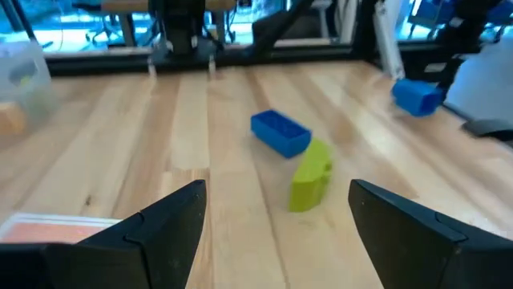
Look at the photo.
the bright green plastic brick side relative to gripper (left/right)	Right.
